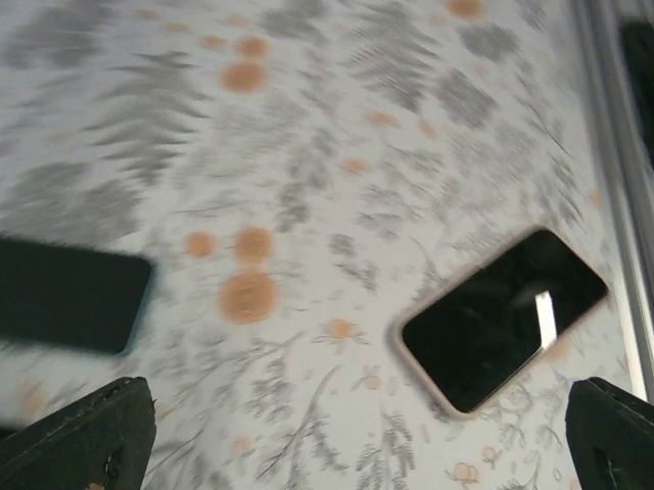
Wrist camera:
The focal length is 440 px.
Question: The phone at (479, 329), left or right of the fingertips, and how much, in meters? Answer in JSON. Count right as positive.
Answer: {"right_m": 0.080}

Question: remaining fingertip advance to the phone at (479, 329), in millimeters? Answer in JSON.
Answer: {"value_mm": 171}

